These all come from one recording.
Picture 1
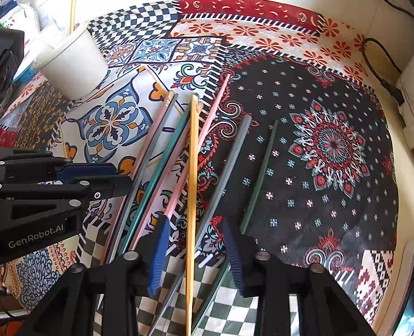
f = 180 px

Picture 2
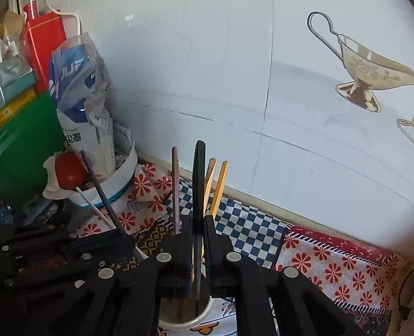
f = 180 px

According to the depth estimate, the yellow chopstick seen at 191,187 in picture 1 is 143 millimetres from the camera.
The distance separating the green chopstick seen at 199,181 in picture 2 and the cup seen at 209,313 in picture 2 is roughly 157 millimetres.
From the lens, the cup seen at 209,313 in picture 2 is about 153 millimetres away.
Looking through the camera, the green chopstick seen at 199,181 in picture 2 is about 100 millimetres away.
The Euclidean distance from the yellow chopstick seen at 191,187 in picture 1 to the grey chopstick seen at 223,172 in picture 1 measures 30 millimetres.
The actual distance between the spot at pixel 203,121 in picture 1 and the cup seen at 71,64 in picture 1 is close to 185 millimetres.
